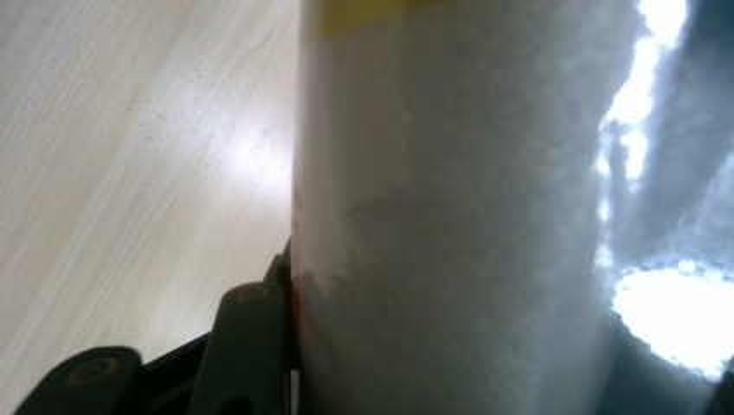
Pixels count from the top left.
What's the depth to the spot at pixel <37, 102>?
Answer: 14.5 cm, roughly.
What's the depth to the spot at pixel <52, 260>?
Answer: 18.2 cm, roughly.
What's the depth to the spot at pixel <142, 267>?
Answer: 24.7 cm, roughly.
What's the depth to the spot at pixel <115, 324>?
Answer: 24.6 cm, roughly.
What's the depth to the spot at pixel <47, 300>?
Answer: 19.0 cm, roughly.
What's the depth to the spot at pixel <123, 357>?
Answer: 6.1 cm, roughly.
